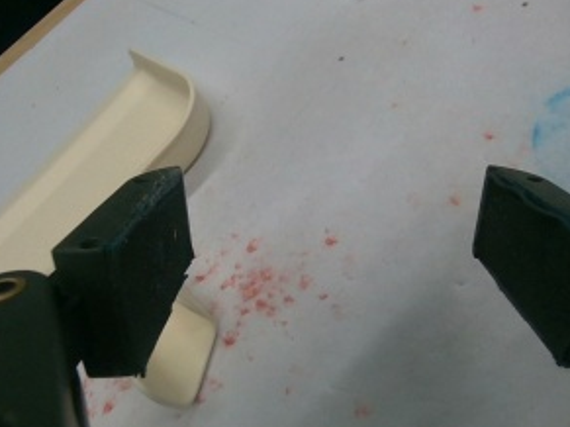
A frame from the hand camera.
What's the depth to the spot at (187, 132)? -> Approx. 197 mm
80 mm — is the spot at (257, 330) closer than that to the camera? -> No
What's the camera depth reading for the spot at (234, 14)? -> Approx. 263 mm
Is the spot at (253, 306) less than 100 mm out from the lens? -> No
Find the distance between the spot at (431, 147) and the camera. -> Approx. 158 mm
